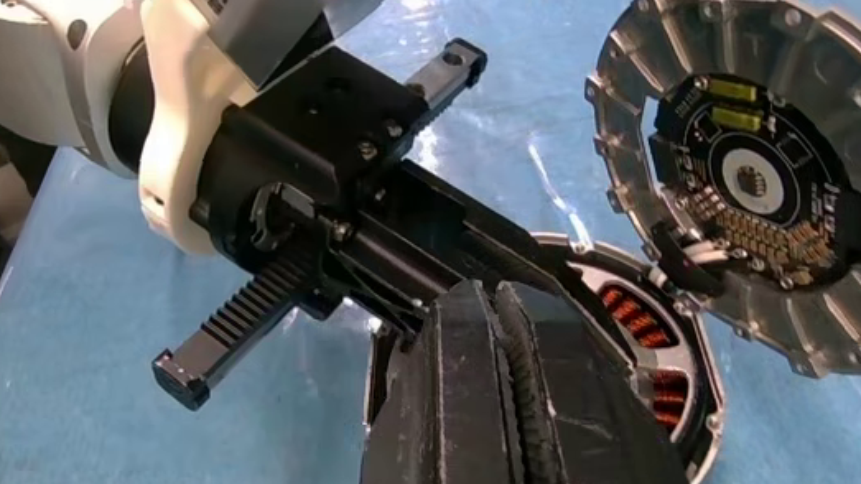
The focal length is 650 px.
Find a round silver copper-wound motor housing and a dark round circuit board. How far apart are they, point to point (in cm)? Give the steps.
Round silver copper-wound motor housing: pixel (794, 158), depth ≈ 12.5 cm
Dark round circuit board: pixel (746, 165), depth ≈ 13.7 cm
Offset across the image ≈ 0.4 cm
Depth offset = 13.7 - 12.5 = 1.2 cm
Total distance = √(offset across the image² + depth offset²) = √(0.4² + 1.2²) = 1.3 cm
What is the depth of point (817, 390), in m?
0.187
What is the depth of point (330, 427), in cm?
20.7
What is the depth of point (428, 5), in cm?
35.9
